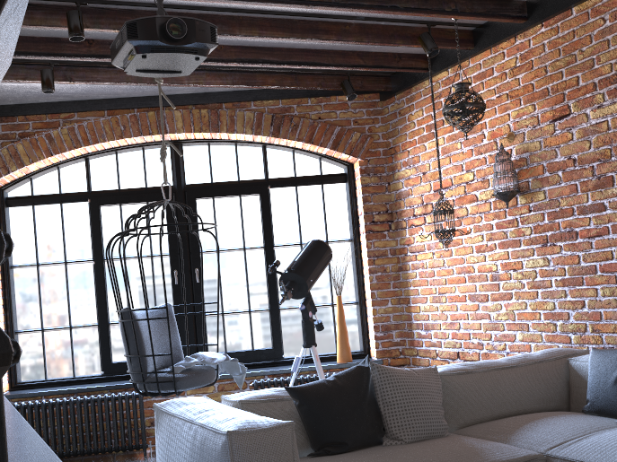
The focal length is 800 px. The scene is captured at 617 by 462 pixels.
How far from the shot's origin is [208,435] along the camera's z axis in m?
2.91

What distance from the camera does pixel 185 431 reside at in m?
3.16

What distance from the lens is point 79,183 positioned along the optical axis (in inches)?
1687

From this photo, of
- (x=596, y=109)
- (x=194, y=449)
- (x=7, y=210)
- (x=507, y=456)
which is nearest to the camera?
(x=194, y=449)

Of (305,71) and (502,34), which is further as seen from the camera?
(305,71)

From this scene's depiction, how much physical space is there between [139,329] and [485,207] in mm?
2411

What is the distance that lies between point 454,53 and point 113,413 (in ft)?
11.6

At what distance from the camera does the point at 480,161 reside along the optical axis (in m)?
5.41

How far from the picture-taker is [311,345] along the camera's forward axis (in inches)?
213

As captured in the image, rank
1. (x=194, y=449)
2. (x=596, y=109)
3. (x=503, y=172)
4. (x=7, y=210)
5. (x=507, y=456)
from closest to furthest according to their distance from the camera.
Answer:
(x=194, y=449), (x=507, y=456), (x=596, y=109), (x=503, y=172), (x=7, y=210)

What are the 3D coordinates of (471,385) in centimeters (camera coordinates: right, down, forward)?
(82, 78, 401)

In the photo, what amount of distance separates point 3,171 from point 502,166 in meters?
3.67

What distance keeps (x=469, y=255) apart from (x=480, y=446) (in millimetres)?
2324

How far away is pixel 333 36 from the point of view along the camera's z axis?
4.90m

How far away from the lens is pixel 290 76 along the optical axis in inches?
233

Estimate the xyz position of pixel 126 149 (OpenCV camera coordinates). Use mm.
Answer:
(-1475, -660, 6404)

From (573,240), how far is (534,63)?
3.62 ft

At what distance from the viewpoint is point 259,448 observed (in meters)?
2.74

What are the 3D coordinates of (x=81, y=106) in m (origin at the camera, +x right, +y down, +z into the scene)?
(-1.76, -0.97, 6.12)

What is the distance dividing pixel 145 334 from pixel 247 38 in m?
1.84

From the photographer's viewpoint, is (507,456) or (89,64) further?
(89,64)

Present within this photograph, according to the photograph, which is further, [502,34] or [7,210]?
[7,210]

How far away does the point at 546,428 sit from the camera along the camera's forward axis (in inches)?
141
